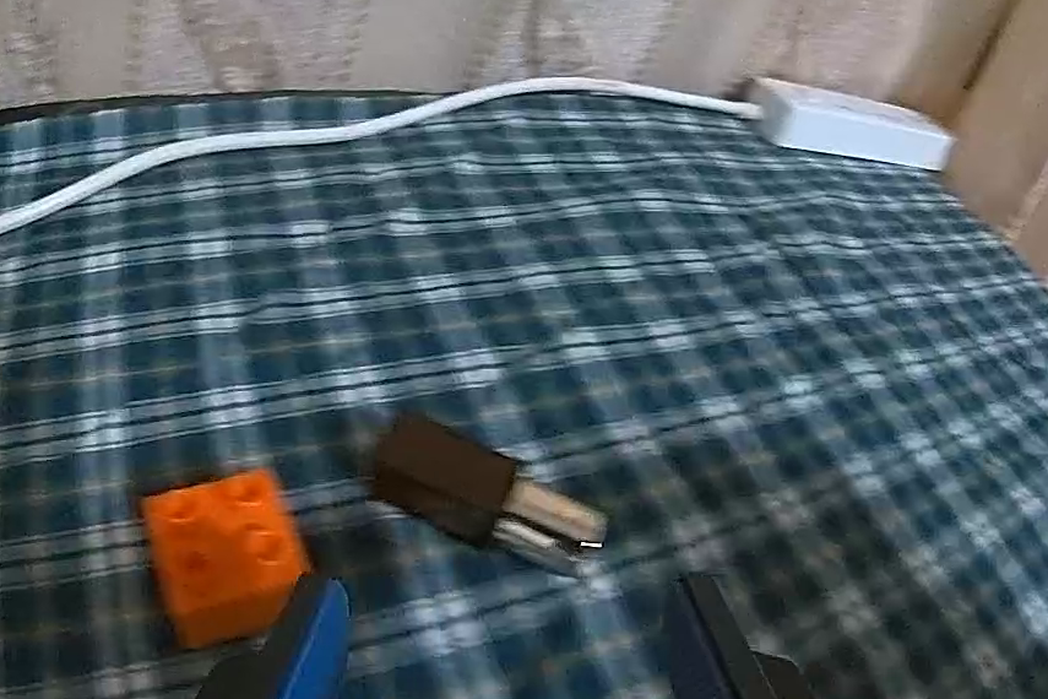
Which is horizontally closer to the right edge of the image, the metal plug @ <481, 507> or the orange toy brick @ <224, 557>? the metal plug
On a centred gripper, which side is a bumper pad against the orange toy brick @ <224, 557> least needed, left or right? right
